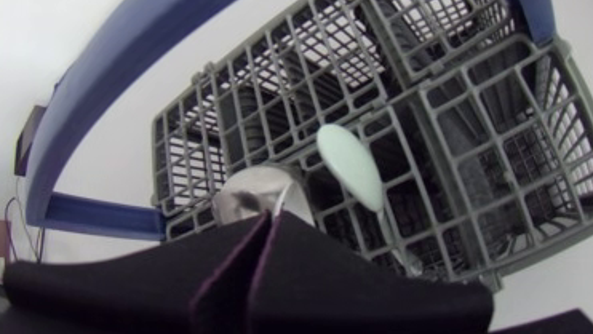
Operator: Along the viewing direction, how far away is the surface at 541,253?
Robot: roughly 9.3 centimeters
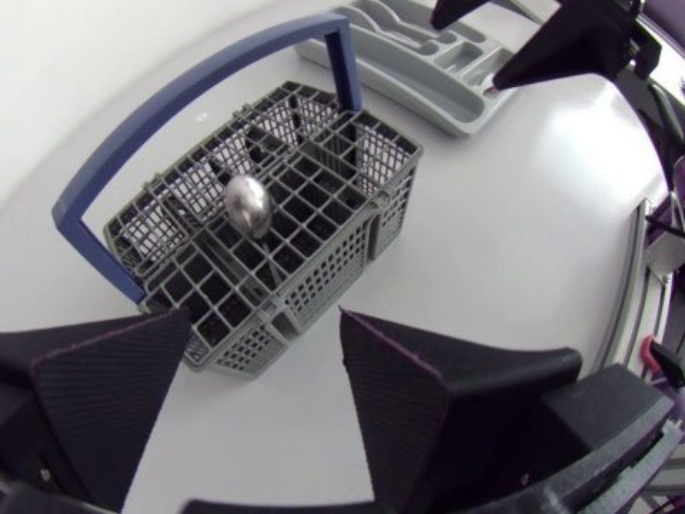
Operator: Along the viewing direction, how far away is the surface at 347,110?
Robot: roughly 24.2 centimeters
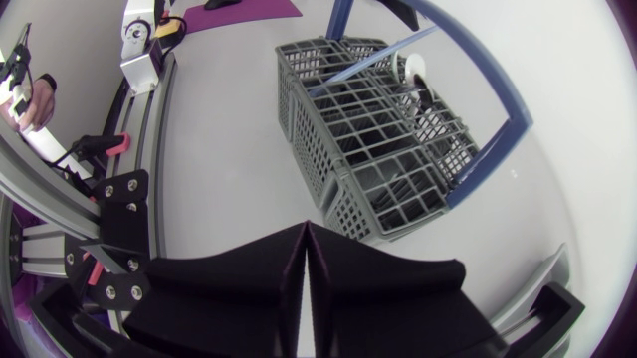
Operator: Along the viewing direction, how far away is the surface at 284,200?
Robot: roughly 26.3 centimeters
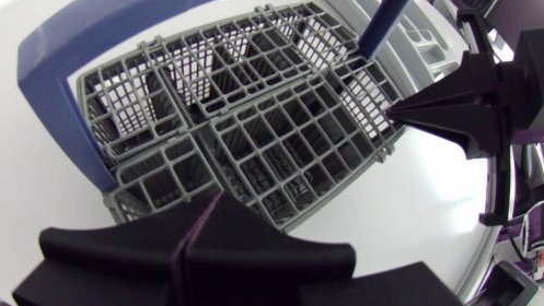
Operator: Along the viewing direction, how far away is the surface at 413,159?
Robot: roughly 32.9 centimeters
